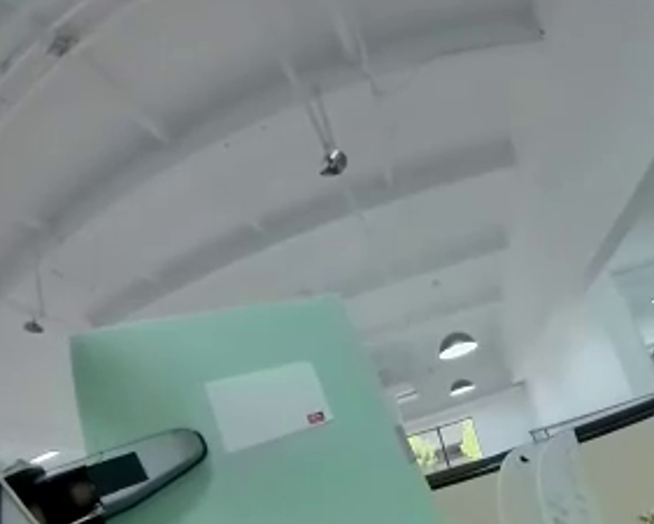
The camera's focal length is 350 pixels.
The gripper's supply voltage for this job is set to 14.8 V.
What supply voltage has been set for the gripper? The gripper's supply voltage is set to 14.8 V.
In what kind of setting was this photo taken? The photo was taken indoors, in a room with a high white ceiling with beams.
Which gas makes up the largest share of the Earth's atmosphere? Nitrogen
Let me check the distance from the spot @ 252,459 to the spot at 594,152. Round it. about 2.6 m
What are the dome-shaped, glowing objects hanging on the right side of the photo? Pendant lamps
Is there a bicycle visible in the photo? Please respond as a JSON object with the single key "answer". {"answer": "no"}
